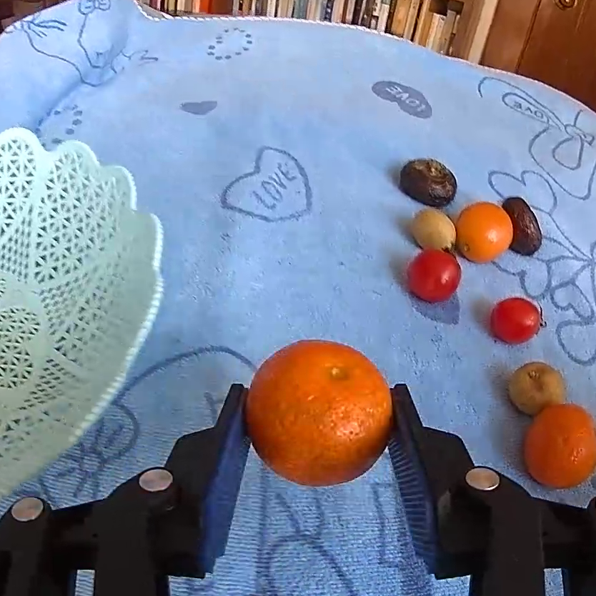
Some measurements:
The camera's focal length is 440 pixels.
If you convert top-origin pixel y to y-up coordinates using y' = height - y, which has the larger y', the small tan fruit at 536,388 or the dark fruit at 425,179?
the dark fruit
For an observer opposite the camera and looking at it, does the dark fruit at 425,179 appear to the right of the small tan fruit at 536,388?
yes
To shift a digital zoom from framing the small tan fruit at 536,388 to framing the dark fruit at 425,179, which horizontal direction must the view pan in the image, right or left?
left
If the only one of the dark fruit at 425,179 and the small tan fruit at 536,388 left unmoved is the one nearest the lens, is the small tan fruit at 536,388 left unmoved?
yes
